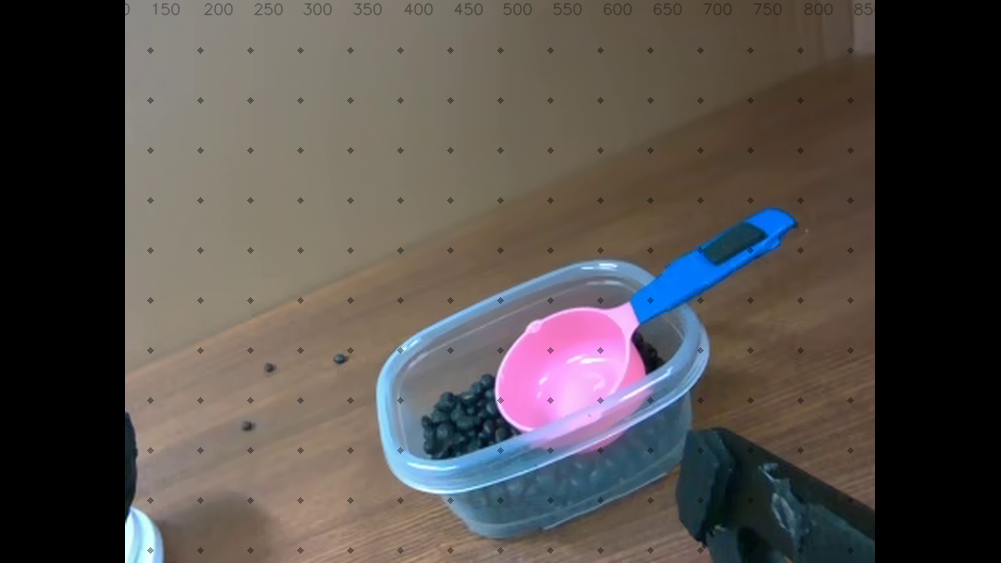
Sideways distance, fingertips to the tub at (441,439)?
0.5 inches to the right
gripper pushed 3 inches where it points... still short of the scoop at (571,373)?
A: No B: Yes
B: Yes
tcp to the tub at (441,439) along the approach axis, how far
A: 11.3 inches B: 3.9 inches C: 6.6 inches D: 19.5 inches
C: 6.6 inches
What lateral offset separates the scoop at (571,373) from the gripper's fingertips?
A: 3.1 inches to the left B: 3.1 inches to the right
B: 3.1 inches to the right
